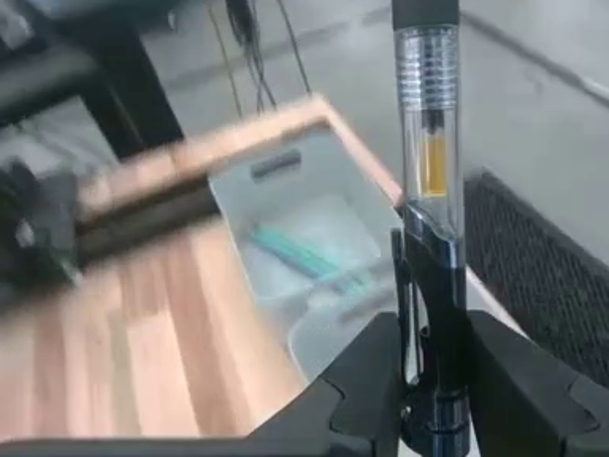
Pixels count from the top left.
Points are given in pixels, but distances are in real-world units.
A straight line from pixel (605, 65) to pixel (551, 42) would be 32.7 cm long.
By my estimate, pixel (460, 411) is 9.5 cm from the camera.
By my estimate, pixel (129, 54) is 90.2 cm from the camera.
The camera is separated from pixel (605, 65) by 211.7 cm.
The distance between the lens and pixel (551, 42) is 235.3 cm.
